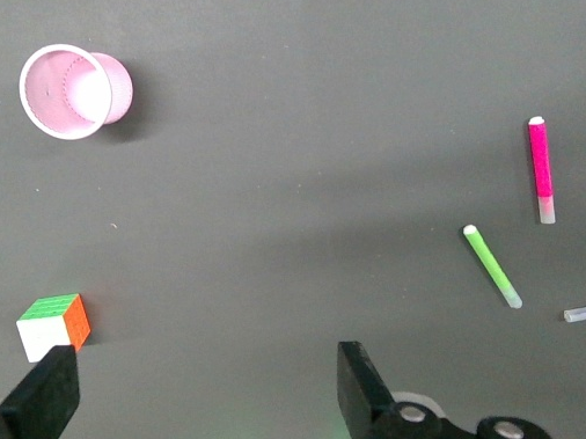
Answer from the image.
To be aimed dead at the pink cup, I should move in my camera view up.
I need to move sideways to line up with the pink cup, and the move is 18.0 cm left.
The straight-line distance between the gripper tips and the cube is 43.7 cm.
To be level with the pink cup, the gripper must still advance 37.6 cm.
